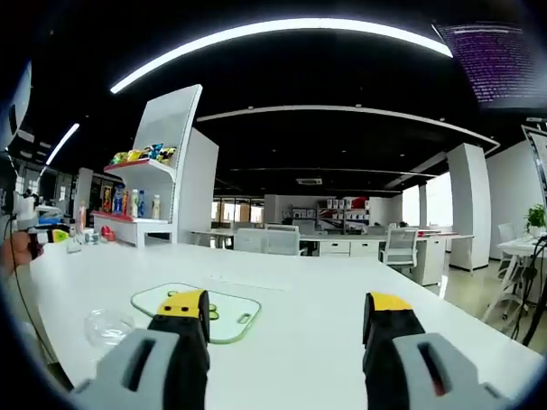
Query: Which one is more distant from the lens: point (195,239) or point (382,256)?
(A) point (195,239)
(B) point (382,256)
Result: A
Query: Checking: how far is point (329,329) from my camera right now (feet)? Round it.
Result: 1 ft
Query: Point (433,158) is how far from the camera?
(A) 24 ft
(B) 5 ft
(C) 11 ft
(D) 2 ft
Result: C
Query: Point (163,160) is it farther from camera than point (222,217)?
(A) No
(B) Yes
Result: A
